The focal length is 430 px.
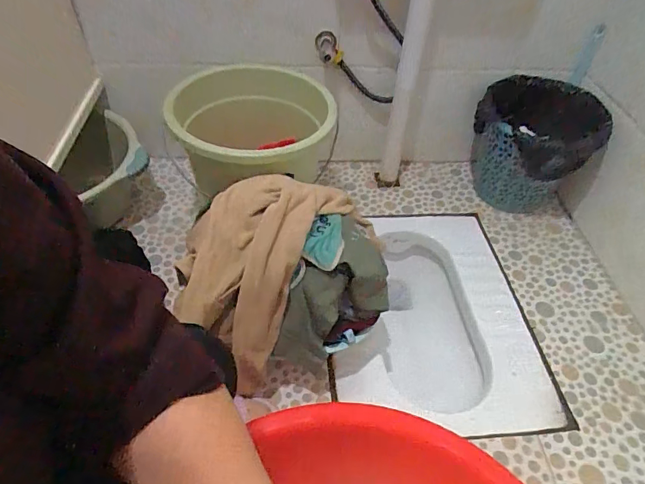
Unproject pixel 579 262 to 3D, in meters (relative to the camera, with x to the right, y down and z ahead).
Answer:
(0.573, 0.046, 0.957)

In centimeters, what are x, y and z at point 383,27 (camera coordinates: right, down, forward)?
(11.7, -41.4, 83.2)

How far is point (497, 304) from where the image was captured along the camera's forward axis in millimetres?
898

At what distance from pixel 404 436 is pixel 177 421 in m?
0.361

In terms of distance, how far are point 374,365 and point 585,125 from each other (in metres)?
0.690

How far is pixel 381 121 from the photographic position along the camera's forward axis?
3.629ft

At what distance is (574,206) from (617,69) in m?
0.336

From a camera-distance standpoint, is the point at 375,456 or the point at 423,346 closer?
the point at 375,456

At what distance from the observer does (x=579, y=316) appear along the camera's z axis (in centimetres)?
86.4

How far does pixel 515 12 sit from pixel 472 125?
0.276m

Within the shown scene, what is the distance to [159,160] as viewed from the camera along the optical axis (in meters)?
1.083

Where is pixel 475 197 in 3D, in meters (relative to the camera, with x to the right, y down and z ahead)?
(0.384, -0.111, 1.076)

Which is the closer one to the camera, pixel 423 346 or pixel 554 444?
pixel 554 444

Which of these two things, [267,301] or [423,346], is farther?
[423,346]

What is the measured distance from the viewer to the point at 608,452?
27.24 inches

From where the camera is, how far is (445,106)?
1.058m

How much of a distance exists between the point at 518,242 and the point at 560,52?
0.433 metres

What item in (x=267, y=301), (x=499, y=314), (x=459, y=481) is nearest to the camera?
(x=459, y=481)

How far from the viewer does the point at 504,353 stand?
818mm

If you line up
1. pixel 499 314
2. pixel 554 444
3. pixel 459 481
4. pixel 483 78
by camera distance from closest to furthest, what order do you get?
pixel 459 481 → pixel 554 444 → pixel 499 314 → pixel 483 78

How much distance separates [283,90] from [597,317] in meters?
0.798

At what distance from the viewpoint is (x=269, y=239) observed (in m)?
0.632

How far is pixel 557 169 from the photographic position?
37.91 inches
